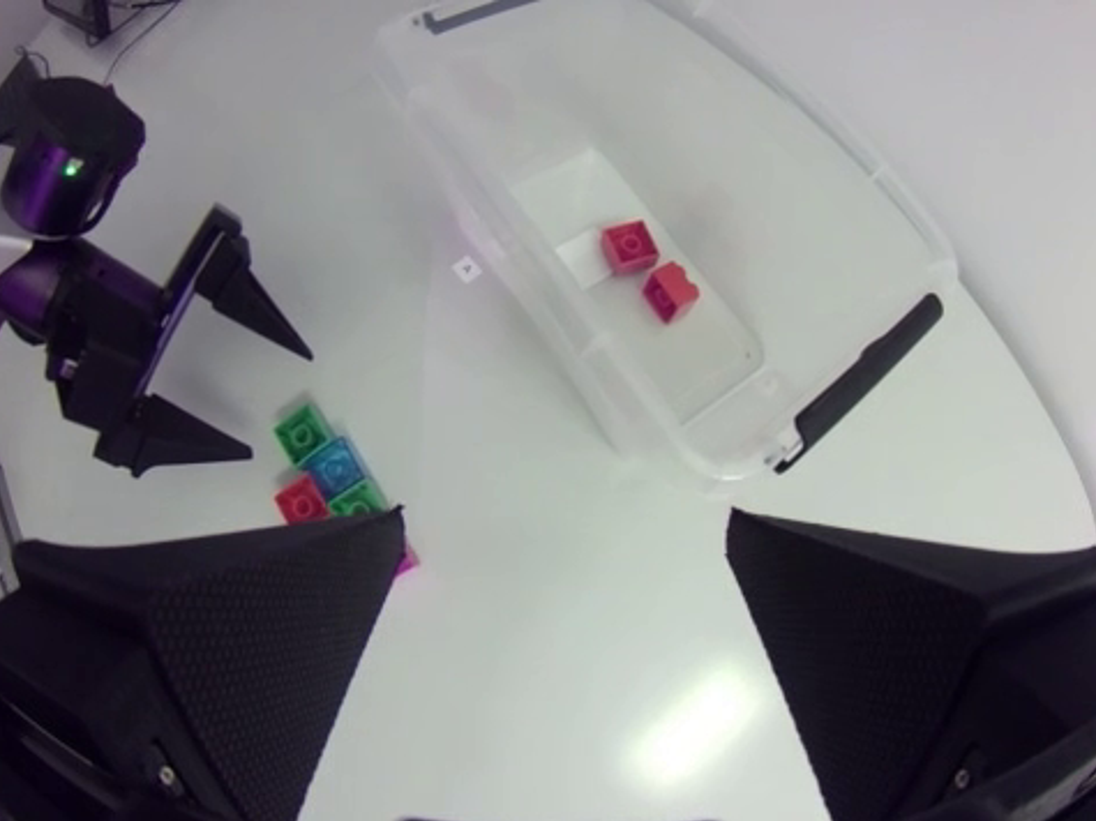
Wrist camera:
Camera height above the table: 34.2 cm.
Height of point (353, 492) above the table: 1.6 cm.
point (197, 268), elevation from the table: 14.1 cm.
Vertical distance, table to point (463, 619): 0.0 cm.
